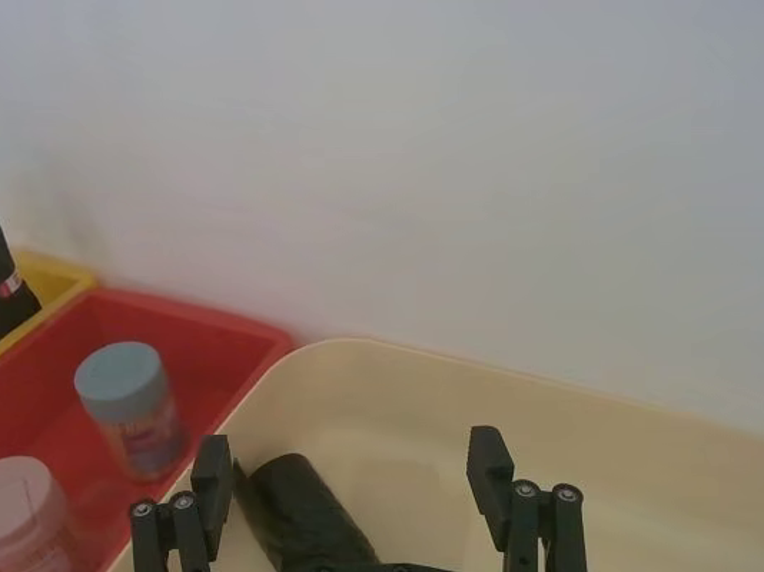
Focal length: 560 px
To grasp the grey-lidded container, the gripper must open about 4.3 centimetres.
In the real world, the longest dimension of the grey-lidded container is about 8.8 centimetres.
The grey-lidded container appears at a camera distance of 31.7 centimetres.
